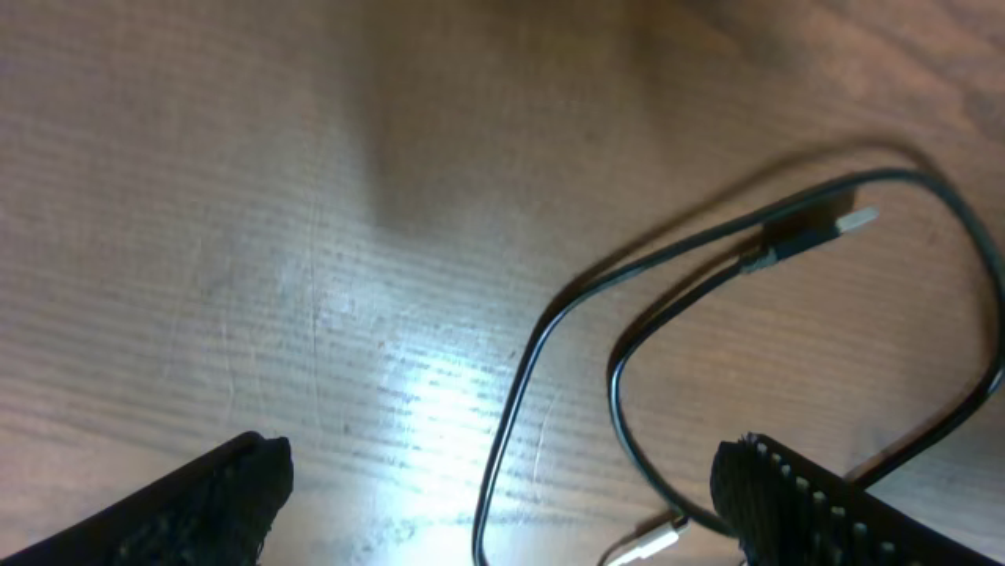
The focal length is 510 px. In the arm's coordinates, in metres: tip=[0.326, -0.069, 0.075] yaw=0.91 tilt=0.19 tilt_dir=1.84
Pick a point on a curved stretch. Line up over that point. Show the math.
Curved stretch: at (908, 447)
Spot straight below the gripper: (476, 307)
Offset right in the image ≈ 0.182 m
Offset up in the image ≈ -0.068 m
Image right, in the arm's axes = (cos(yaw), sin(yaw)) = (cos(0.91), sin(0.91)) = (0.614, 0.790)
Image up, in the arm's axes = (-sin(yaw), cos(yaw)) = (-0.790, 0.614)
Move = offset right × image right + offset up × image up = 0.182 × (0.614, 0.790) + (-0.068) × (-0.790, 0.614) = (0.165, 0.102) m
Target = tip + move = (0.326, -0.069) + (0.165, 0.102) = (0.491, 0.033) m
Length of the move = √(0.165² + 0.102²) = 0.194 m
Lined up before the move (within 0.02 m)? 0.194 ≥ 0.02, so no
